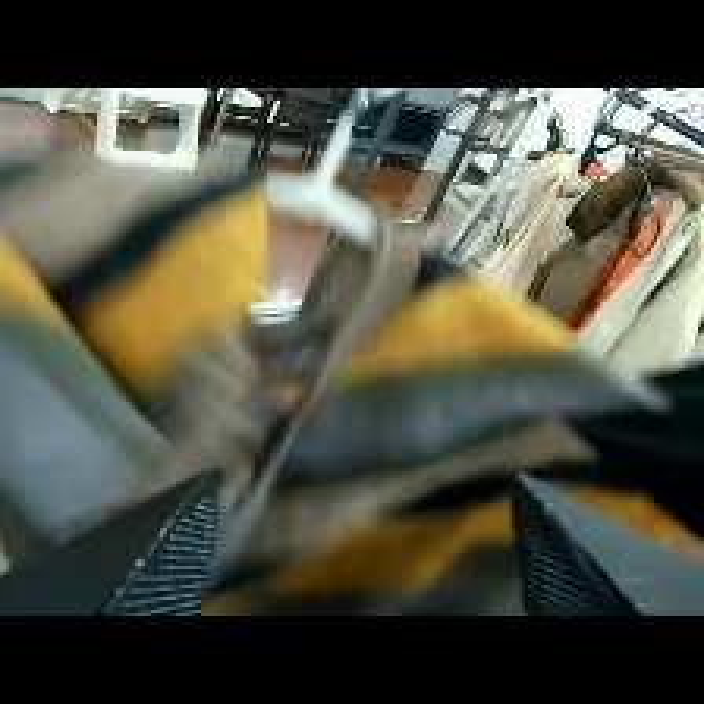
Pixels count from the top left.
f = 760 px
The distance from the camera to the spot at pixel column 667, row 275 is 105.5 cm.
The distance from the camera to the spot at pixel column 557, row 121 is 144.9 cm.
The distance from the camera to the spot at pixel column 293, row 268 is 298.2 cm.
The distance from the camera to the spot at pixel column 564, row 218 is 131.4 cm.
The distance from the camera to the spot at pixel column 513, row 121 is 149.3 cm.
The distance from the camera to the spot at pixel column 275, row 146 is 425.2 cm.
